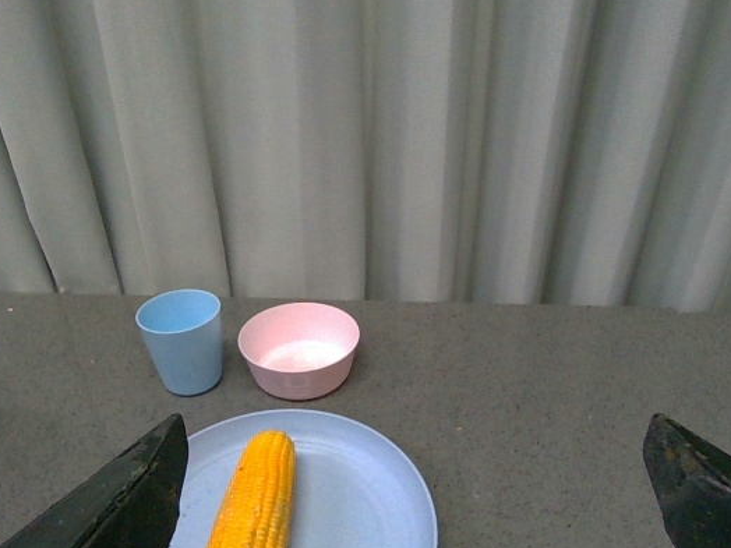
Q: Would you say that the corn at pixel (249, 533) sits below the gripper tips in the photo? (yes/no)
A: yes
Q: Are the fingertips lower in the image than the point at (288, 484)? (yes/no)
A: no
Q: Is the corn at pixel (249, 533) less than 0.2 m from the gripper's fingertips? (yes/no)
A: no
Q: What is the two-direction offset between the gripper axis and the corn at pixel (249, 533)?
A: left by 0.078 m; down by 0.230 m
